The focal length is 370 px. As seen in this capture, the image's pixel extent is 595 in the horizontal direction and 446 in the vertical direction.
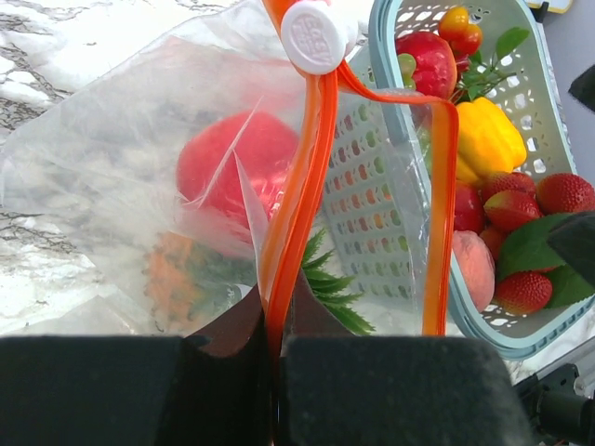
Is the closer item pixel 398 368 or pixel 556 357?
pixel 398 368

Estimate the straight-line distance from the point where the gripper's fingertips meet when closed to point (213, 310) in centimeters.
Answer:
20.2

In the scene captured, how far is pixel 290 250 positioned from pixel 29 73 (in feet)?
1.062

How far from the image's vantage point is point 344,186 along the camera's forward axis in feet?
1.048

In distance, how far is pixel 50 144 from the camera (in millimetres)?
294

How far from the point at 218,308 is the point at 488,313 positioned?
23.1cm

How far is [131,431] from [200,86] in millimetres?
382

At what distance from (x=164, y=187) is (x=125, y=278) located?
0.089 metres

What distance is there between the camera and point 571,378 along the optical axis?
0.557 meters

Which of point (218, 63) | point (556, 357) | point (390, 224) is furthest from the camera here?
point (556, 357)

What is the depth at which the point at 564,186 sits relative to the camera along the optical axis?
0.927ft

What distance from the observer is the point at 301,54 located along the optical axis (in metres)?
0.086

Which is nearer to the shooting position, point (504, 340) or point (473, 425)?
point (473, 425)

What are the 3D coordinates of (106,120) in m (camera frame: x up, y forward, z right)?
(0.097, 0.324, -0.174)

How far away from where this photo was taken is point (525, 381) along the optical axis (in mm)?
519

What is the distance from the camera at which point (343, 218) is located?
1.098 ft

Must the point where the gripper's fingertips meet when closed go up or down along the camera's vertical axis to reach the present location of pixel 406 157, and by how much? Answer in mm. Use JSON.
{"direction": "up", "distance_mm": 67}

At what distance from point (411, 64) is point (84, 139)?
281 millimetres

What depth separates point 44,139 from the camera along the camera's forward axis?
0.960 feet

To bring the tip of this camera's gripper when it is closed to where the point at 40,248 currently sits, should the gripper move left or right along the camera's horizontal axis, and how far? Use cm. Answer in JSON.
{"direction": "left", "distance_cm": 19.7}

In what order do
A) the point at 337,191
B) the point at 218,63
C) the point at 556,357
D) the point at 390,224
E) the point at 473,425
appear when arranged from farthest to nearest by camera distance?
the point at 556,357 → the point at 218,63 → the point at 337,191 → the point at 390,224 → the point at 473,425

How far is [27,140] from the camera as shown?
0.288m

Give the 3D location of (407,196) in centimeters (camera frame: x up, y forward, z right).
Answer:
(2.2, 25.9, 7.6)

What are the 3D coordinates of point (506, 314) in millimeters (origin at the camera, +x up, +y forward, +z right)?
(-71, 294, 167)

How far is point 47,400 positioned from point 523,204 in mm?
327

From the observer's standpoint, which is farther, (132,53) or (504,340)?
(132,53)

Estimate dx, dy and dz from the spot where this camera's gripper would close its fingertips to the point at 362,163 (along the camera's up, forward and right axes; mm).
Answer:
(70, 140, 56)
